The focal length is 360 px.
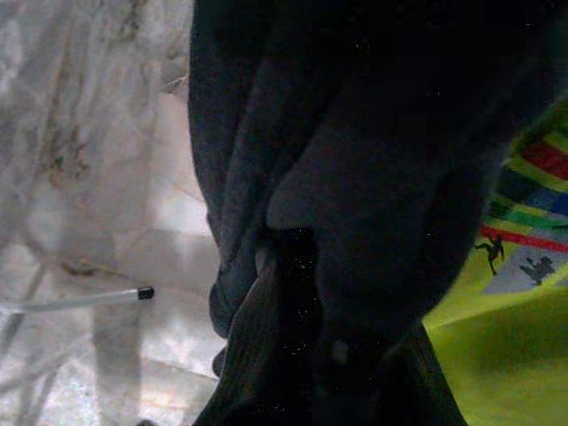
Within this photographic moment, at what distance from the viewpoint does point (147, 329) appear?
0.713m

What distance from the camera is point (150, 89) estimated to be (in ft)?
2.943

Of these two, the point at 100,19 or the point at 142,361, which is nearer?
the point at 142,361

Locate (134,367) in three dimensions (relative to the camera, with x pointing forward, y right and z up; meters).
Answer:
(0.694, -0.292, -0.310)

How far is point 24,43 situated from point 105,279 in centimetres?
74.3

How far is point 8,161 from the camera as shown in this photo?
0.866 m

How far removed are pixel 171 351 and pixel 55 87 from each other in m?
0.743

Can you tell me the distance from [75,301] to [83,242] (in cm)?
12.6

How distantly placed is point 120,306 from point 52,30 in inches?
32.14

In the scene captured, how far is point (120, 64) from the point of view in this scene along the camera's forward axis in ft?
3.060

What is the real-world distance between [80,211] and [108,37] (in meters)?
0.501

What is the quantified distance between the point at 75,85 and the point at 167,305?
24.86 inches

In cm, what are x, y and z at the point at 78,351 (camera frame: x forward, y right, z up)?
(71.4, -41.3, -28.7)

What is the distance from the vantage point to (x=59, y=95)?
91.7 centimetres

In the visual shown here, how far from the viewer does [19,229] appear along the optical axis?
810 millimetres

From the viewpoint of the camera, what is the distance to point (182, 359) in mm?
688

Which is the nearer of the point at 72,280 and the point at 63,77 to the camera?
the point at 72,280

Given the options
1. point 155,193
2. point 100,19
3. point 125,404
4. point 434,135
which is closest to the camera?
point 434,135

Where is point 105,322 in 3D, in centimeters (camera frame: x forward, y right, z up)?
(72.6, -36.5, -23.2)

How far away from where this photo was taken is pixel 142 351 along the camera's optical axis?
2.300ft

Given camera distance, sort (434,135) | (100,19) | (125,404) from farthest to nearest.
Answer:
(100,19), (125,404), (434,135)

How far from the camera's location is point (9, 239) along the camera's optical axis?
2.638 feet

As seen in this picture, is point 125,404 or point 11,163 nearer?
point 125,404
